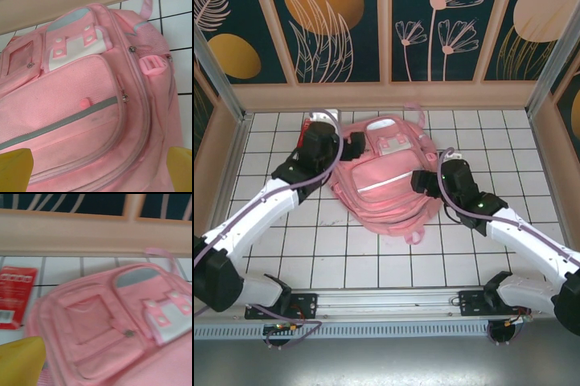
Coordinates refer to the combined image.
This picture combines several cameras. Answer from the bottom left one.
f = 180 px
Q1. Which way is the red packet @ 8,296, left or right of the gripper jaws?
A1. It's left for the red packet @ 8,296.

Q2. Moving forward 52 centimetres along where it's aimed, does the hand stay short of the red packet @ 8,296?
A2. Nope

